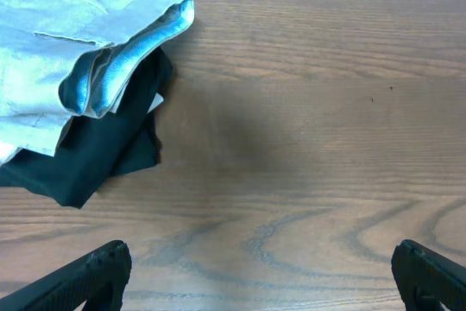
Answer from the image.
1. What horizontal-and-vertical displacement aligns the gripper with the shorts at (x=37, y=69) in mm? Answer in JSON. Use signs: + is right and up.
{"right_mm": -134, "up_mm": 46}
2. Does the TCP fall short of the shorts at (x=37, y=69) after 200 mm along its heading? Answer in JSON.
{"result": false}
3. Side offset from my fingertips to the black garment at (x=97, y=155) in mm? Answer in JSON. Positive means right.
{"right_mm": -152}
4. Distance from the jaw tips to the black garment at (x=97, y=155) along the approach axis in mm? Answer in JSON.
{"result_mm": 160}
